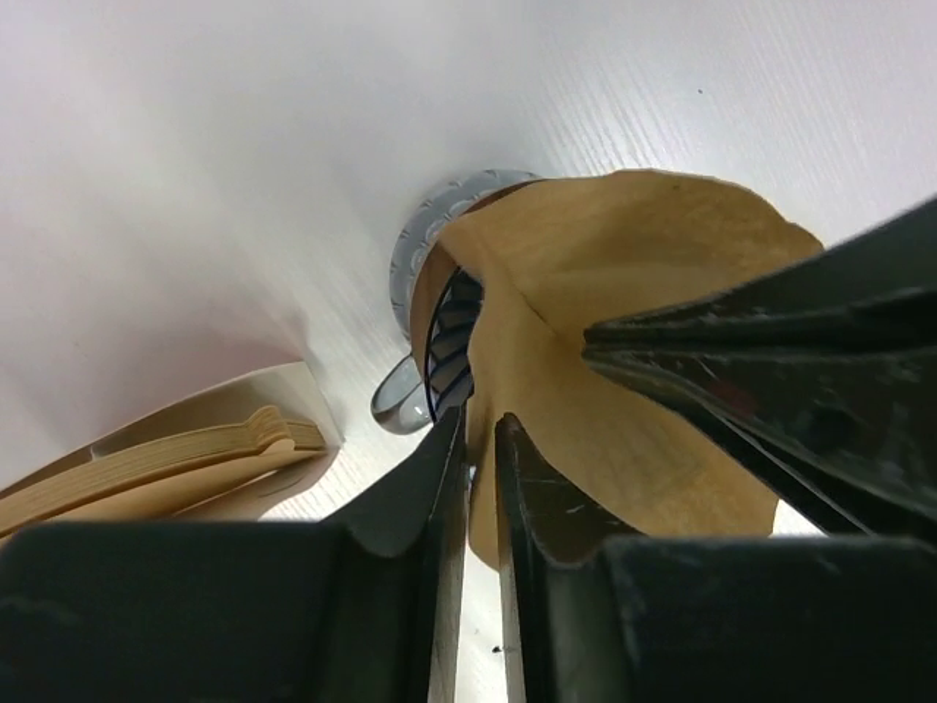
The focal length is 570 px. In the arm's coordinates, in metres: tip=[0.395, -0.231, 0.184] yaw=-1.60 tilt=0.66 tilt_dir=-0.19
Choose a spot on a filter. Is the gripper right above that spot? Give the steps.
Filter: pixel (615, 293)
Where the gripper would land: (479, 426)
Offset right in the image ≈ 0.040 m
Offset up in the image ≈ 0.032 m
Image right, in the arm's axes = (cos(yaw), sin(yaw)) = (cos(-1.60), sin(-1.60)) = (-0.029, -1.000)
Image up, in the arm's axes = (-sin(yaw), cos(yaw)) = (1.000, -0.029)
Move = offset right × image right + offset up × image up = 0.040 × (-0.029, -1.000) + 0.032 × (1.000, -0.029) = (0.031, -0.041) m
Target = tip + move = (0.395, -0.231) + (0.031, -0.041) = (0.426, -0.272) m
Distance to move = √(0.031² + (-0.041)²) = 0.051 m
Lined up (within 0.02 m)? 0.051 ≥ 0.02, so no
